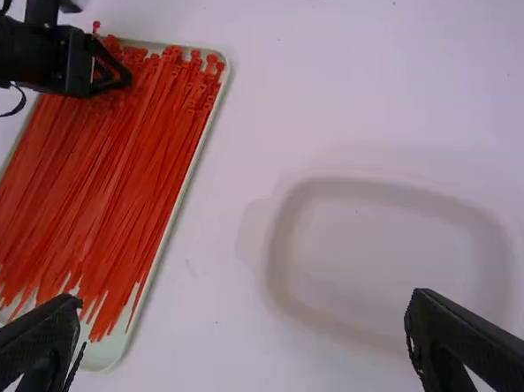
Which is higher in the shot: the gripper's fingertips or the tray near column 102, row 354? the gripper's fingertips
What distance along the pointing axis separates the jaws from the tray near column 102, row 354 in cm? 16.7 centimeters
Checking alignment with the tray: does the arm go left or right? left
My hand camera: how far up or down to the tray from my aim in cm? down 23.4 centimeters
